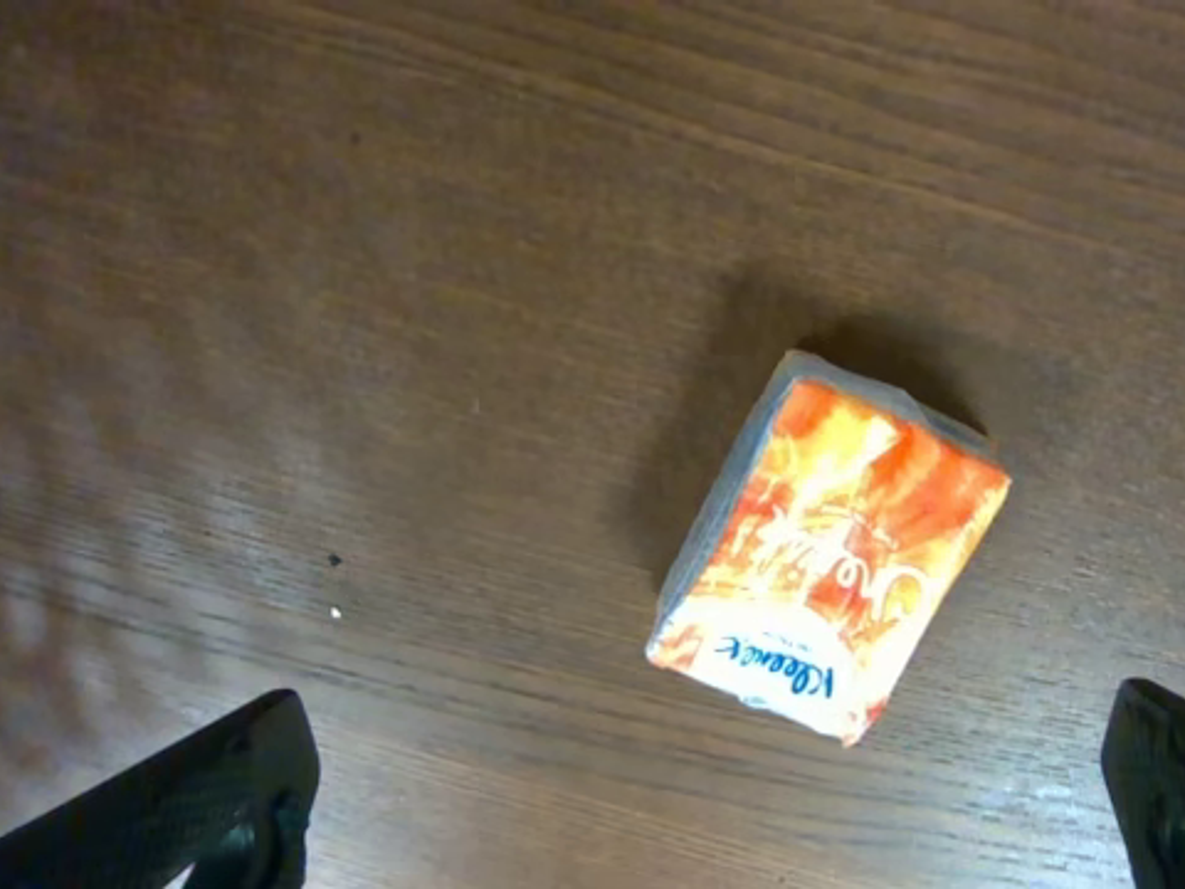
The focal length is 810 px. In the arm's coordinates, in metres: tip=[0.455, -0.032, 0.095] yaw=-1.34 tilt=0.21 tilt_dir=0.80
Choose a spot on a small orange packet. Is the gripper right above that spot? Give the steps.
Small orange packet: at (857, 492)
Spot straight below the gripper: (754, 510)
Offset right in the picture: about 0.022 m
Offset up in the picture: about 0.004 m
Picture right, in the arm's axes = (cos(yaw), sin(yaw)) = (cos(-1.34), sin(-1.34)) = (0.229, -0.973)
Picture up, in the arm's axes = (-sin(yaw), cos(yaw)) = (0.973, 0.229)
Move = offset right * picture right + offset up * picture up = 0.022 * (0.229, -0.973) + 0.004 * (0.973, 0.229) = (0.009, -0.020) m
New position = tip + move = (0.455, -0.032) + (0.009, -0.020) = (0.464, -0.052) m
Distance to move = sqrt(0.009^2 + (-0.020)^2) = 0.022 m
Lined up (within 0.02 m)? 0.022 >= 0.02, so no
